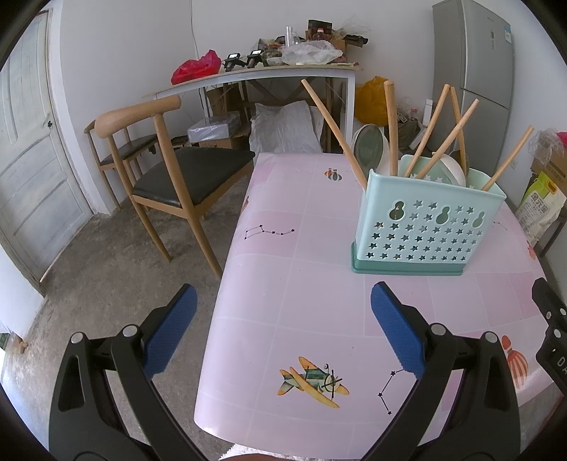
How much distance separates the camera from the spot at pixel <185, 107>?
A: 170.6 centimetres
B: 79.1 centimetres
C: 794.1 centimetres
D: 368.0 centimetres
A

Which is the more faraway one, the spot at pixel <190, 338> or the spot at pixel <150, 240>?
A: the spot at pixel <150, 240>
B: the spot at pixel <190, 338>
A

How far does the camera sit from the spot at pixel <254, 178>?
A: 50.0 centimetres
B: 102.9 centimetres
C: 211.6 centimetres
A

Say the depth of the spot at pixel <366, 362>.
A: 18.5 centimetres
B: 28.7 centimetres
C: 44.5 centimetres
A

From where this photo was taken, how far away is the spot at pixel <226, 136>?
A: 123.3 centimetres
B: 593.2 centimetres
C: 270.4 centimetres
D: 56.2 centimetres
A

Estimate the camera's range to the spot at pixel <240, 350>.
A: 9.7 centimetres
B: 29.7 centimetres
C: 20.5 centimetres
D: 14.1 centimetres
C

